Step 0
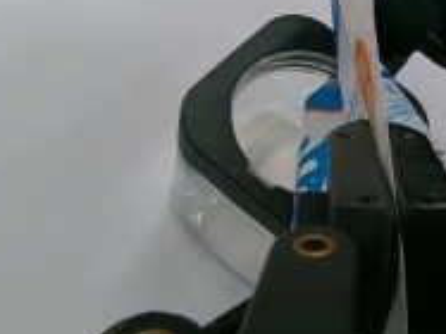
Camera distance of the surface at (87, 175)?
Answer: Approximately 24.2 cm.
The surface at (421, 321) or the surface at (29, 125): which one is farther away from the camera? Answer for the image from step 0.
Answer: The surface at (29, 125) is more distant.
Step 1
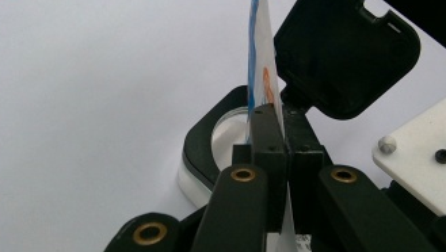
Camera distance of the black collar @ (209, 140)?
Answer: 17.9 cm.
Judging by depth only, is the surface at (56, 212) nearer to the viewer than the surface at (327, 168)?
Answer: Nope
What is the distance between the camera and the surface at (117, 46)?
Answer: Depth: 29.0 cm.
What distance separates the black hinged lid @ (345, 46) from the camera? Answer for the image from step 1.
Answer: About 16.3 cm from the camera.
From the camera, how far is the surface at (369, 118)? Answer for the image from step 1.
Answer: 31.4 cm from the camera.
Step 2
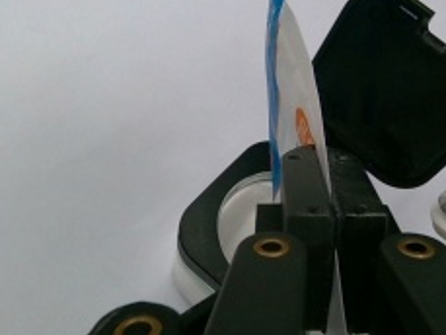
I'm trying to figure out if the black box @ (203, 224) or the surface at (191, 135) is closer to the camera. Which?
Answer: Looks like the black box @ (203, 224).
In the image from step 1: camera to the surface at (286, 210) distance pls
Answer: It's roughly 8.7 cm from the lens.
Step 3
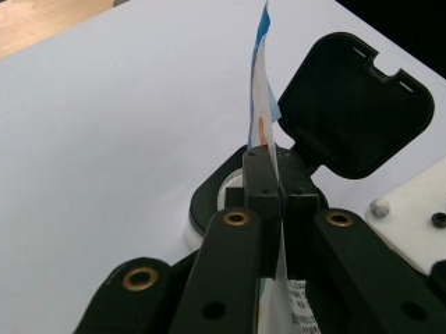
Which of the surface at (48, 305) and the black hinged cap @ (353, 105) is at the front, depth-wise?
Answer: That would be the black hinged cap @ (353, 105).
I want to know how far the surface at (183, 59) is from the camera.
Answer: About 33.4 cm.
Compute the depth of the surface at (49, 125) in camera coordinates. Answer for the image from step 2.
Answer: 28.4 cm from the camera.
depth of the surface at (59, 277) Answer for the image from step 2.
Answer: That's 24.1 cm.
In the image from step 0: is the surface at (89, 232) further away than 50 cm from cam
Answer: Nope
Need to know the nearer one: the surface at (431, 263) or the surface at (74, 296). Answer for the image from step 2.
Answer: The surface at (431, 263), it seems.
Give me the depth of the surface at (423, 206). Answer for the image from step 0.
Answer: Roughly 7.9 cm.
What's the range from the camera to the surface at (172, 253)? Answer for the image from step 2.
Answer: Close to 25.4 cm.
